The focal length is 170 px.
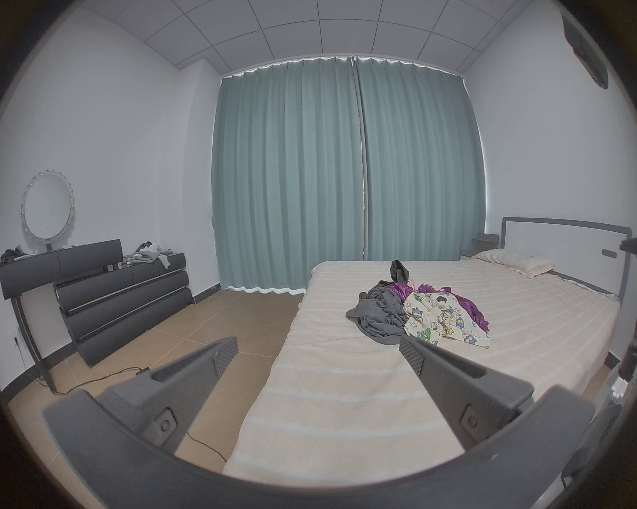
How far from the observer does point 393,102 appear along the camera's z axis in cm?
141.6

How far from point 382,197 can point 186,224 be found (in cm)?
198.3

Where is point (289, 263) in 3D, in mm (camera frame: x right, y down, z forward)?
(-300, 102, 1877)

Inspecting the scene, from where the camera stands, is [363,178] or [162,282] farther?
[363,178]

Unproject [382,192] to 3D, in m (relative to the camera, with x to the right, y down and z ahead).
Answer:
(0.656, -0.628, 1.623)

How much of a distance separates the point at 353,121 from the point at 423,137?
2.598 ft

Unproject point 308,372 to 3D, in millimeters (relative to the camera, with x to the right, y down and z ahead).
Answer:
(-20, 274, 351)

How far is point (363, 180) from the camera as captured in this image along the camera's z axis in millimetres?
1616

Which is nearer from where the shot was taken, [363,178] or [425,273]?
[425,273]

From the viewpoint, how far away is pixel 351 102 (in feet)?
4.808

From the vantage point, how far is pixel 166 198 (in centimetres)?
135.8

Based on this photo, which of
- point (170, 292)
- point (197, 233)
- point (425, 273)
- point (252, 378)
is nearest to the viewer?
point (252, 378)

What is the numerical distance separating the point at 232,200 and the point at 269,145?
29.04 inches

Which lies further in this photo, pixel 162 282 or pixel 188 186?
pixel 188 186

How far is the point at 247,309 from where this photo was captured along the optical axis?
1526mm

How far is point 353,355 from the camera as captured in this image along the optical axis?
400mm

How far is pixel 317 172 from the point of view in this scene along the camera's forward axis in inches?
65.13

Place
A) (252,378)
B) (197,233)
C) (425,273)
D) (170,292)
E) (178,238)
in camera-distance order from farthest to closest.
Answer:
1. (197,233)
2. (178,238)
3. (170,292)
4. (425,273)
5. (252,378)

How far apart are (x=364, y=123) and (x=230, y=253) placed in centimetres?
207.6

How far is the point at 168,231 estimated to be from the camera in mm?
1415

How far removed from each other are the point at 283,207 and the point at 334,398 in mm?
1729

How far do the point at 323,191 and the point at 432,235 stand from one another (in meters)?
1.256

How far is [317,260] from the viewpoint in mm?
1817
